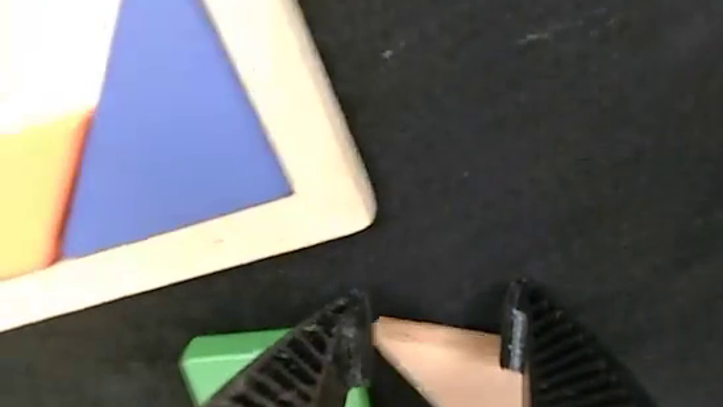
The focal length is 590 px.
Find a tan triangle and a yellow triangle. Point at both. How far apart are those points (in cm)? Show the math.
Tan triangle: at (452, 365), depth ≈ 12.8 cm
Yellow triangle: at (40, 154), depth ≈ 11.2 cm
Offset across the image ≈ 8.9 cm
Depth offset = 12.8 - 11.2 = 1.6 cm
Distance = √(offset across the image² + depth offset²) = √(8.9² + 1.6²) = 9.0 cm
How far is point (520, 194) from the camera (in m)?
0.112
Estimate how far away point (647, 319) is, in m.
0.124
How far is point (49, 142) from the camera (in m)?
0.111
